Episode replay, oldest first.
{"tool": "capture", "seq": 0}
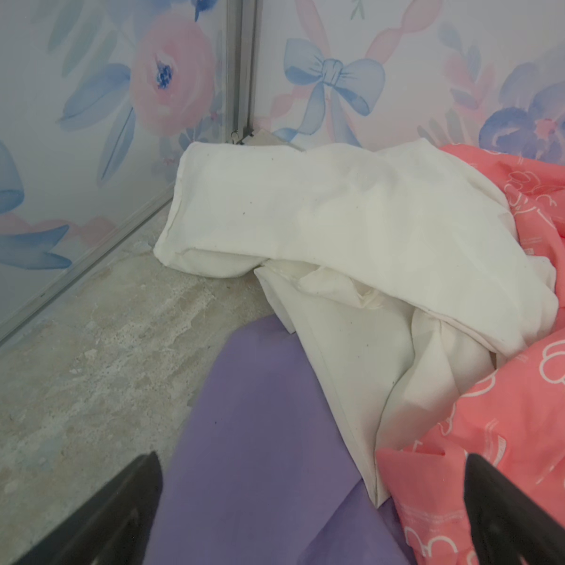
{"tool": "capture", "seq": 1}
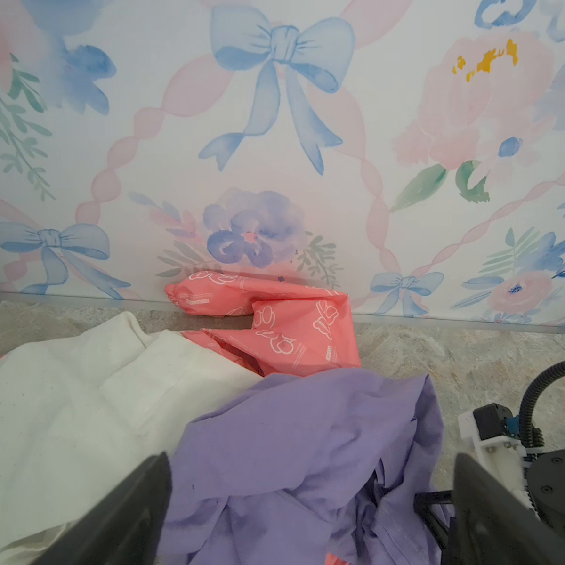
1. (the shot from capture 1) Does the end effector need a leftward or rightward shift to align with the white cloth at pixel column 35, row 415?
Left.
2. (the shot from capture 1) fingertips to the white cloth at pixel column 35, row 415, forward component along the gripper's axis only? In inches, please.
About 6.9 inches.
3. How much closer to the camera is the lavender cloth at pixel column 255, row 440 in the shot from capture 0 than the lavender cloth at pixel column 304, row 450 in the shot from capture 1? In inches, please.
3.2 inches.
